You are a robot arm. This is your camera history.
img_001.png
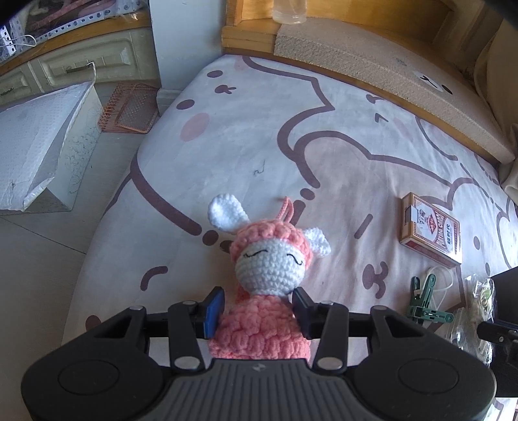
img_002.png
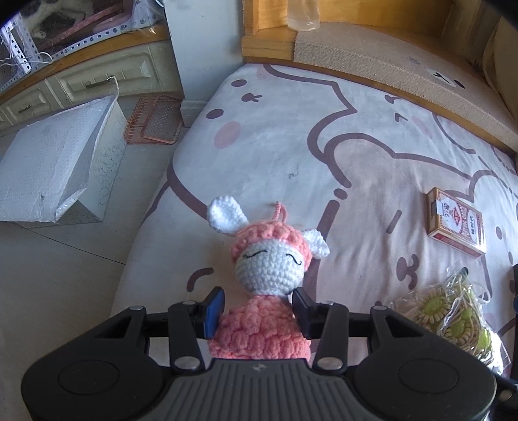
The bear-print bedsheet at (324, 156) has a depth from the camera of 25.1 cm.
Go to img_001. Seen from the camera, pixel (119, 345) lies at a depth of 6.1 cm.
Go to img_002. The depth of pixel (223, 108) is 29.4 cm.
